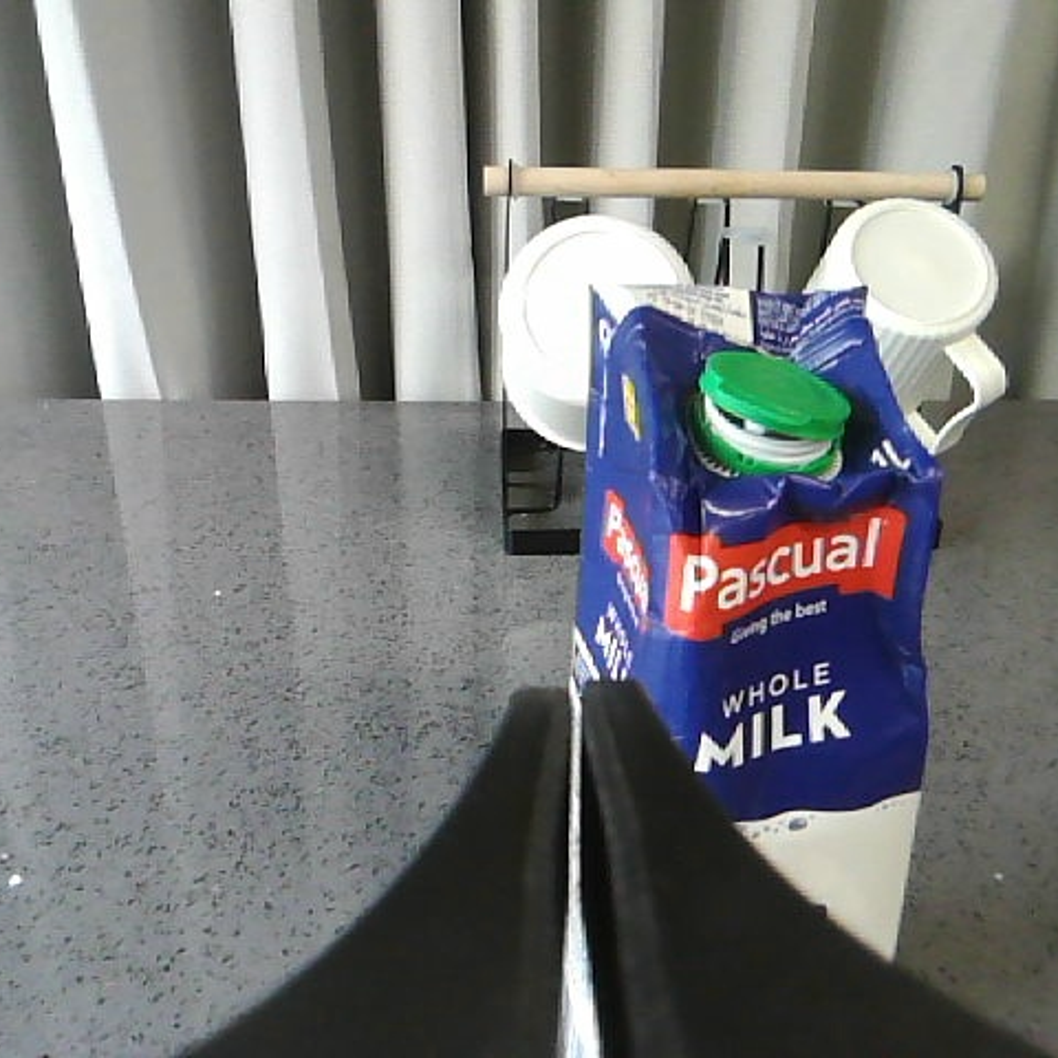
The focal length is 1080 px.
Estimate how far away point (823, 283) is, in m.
0.488
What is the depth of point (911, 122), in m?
0.661
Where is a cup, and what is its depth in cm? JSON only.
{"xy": [924, 265], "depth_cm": 47.7}
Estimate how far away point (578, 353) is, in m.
0.451
